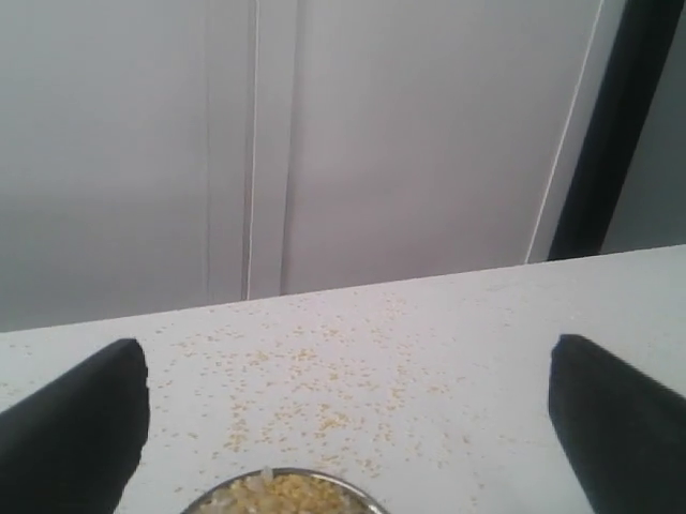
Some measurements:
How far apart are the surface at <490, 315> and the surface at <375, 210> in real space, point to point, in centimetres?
about 53.5 cm
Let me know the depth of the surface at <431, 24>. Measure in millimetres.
about 797 mm
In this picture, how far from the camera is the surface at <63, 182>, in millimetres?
about 677 mm
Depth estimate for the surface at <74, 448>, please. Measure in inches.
about 3.6 in
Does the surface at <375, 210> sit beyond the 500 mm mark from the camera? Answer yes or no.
yes
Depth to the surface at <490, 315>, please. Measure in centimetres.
about 38.7 cm
